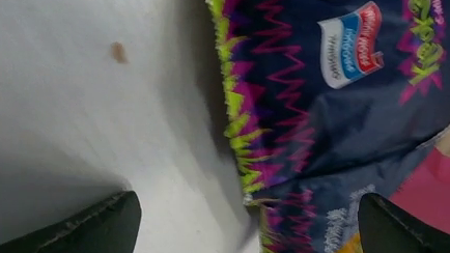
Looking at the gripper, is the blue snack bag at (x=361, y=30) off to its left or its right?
Right.

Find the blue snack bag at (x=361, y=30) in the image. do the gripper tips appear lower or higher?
Lower.

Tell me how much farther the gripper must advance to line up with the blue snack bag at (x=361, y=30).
33 mm.

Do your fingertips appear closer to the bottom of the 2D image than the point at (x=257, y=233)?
No.

